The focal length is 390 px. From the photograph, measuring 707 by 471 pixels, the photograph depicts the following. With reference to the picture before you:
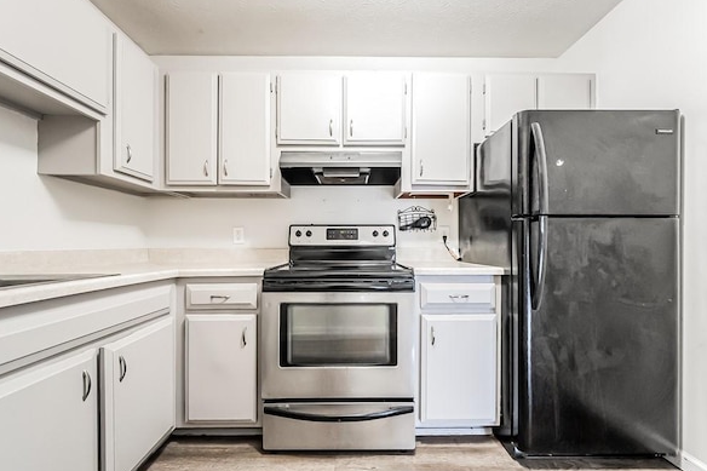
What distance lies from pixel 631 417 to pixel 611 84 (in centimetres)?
175

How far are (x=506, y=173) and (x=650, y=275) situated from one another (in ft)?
2.54

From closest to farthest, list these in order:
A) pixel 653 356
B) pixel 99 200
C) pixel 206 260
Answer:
1. pixel 653 356
2. pixel 99 200
3. pixel 206 260

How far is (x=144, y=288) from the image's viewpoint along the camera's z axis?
5.56ft

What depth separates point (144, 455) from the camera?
165 cm

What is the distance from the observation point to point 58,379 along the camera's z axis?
116 cm

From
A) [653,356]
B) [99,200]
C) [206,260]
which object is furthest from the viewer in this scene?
[206,260]

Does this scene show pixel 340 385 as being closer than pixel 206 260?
Yes

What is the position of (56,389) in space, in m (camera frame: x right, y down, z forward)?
(-0.87, 0.45, 1.15)

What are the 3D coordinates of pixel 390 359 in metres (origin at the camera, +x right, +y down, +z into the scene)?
(0.18, 0.62, 1.95)

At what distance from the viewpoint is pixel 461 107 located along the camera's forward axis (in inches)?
93.6

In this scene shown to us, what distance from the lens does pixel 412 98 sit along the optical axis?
2.37 m

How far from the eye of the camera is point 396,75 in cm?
237

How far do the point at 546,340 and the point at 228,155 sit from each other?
6.44ft

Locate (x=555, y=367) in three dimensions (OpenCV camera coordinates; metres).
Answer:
(0.91, 0.60, 1.77)

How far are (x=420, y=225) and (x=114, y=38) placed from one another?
199cm

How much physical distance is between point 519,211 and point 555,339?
60 cm

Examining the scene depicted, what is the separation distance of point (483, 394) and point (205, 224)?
79.4 inches

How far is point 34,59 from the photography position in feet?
4.54

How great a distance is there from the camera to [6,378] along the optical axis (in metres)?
1.00

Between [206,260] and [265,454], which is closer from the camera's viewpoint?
[265,454]

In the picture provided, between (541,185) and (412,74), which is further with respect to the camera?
(412,74)

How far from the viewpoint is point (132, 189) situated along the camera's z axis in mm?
2403
